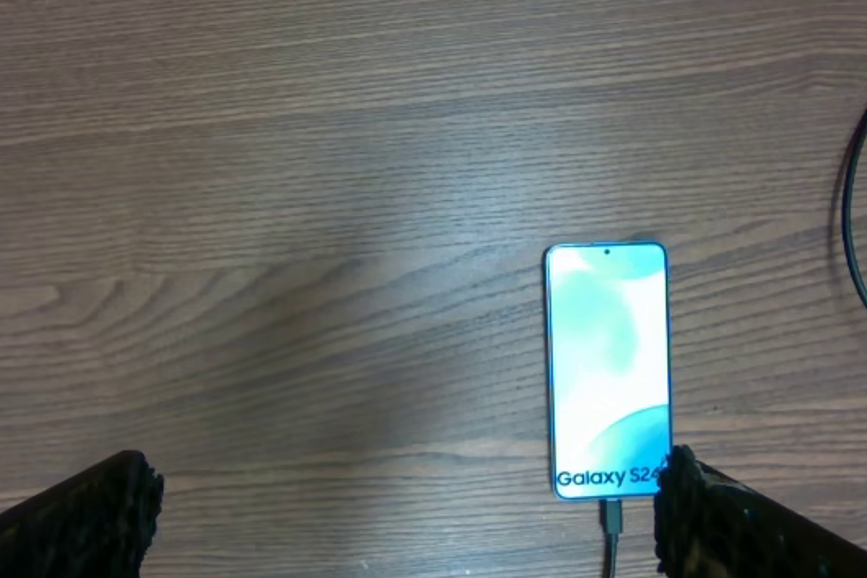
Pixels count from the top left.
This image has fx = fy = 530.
### How much reach is still needed along the approach axis to get level with the phone seen at <606, 277>? Report lengths in inches. Digits only.
8.9

### hmm, the phone seen at <606, 277>... left of my hand or right?
right

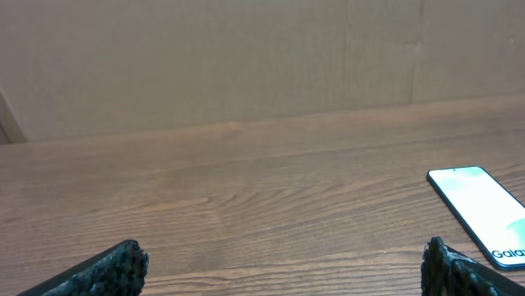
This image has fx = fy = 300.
### How much reach is still needed along the approach axis to get level with the phone seen at <519, 243>? Report lengths in inches. Digits only.
5.8

### hmm, the phone seen at <519, 243>... left of my hand or right?
right

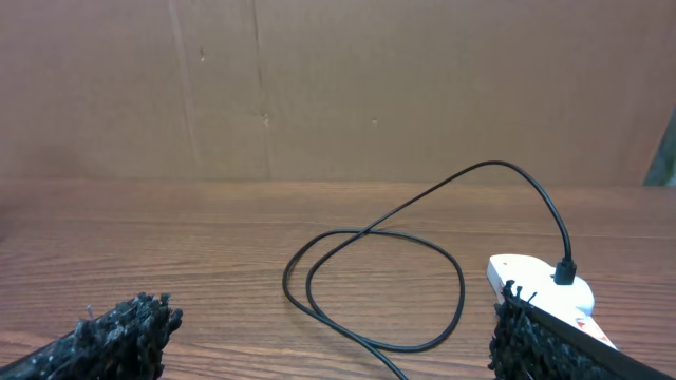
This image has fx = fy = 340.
### How much reach is still needed along the approach axis to get level with the small black plug seen at <564, 274>? Report lengths in inches. Digits only.
6.3

### hmm, the small black plug seen at <564, 274>... left of my hand or right?
right

